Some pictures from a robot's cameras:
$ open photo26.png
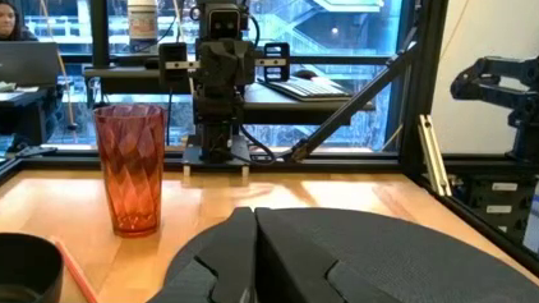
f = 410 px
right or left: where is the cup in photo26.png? left
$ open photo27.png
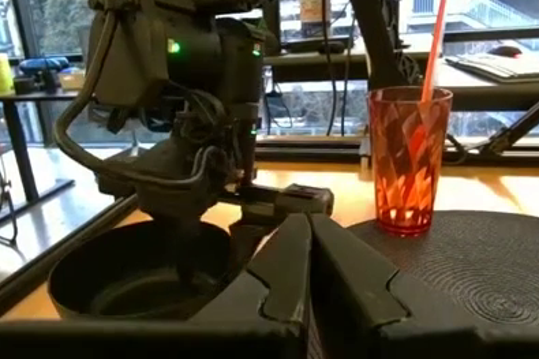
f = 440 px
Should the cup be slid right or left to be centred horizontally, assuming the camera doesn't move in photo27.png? left
